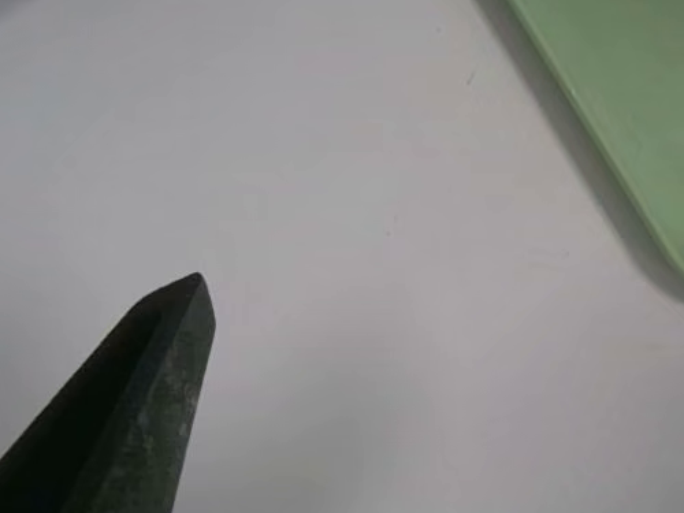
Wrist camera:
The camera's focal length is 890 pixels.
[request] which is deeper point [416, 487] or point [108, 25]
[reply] point [108, 25]
